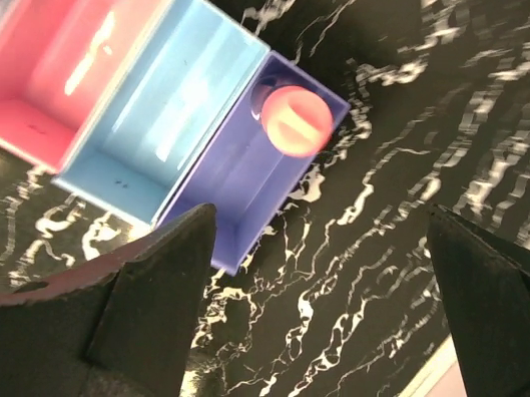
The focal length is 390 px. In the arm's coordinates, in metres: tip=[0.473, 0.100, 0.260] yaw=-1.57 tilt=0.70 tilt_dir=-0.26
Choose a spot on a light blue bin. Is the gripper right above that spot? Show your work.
Light blue bin: pixel (200, 58)
Spot straight below the gripper: (286, 158)
Offset right in the image ≈ -0.059 m
Offset up in the image ≈ 0.069 m
Image right, in the arm's axes = (cos(yaw), sin(yaw)) = (cos(-1.57), sin(-1.57)) = (0.001, -1.000)
Image up, in the arm's axes = (-sin(yaw), cos(yaw)) = (1.000, 0.001)
Move = offset right × image right + offset up × image up = -0.059 × (0.001, -1.000) + 0.069 × (1.000, 0.001) = (0.069, 0.059) m
Target = tip + move = (0.473, 0.100) + (0.069, 0.059) = (0.542, 0.159) m
Length of the move = √(0.069² + 0.059²) = 0.091 m
Lined up (within 0.02 m)? 0.091 ≥ 0.02, so no
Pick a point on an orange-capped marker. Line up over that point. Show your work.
Orange-capped marker: pixel (296, 116)
Spot straight below the gripper: (286, 158)
Offset right in the image ≈ 0.005 m
Offset up in the image ≈ 0.028 m
Image right, in the arm's axes = (cos(yaw), sin(yaw)) = (cos(-1.57), sin(-1.57)) = (0.001, -1.000)
Image up, in the arm's axes = (-sin(yaw), cos(yaw)) = (1.000, 0.001)
Move = offset right × image right + offset up × image up = 0.005 × (0.001, -1.000) + 0.028 × (1.000, 0.001) = (0.028, -0.005) m
Target = tip + move = (0.473, 0.100) + (0.028, -0.005) = (0.501, 0.095) m
Length of the move = √(0.028² + (-0.005)²) = 0.028 m
Lined up to begin with (within 0.02 m)? 0.028 ≥ 0.02, so no
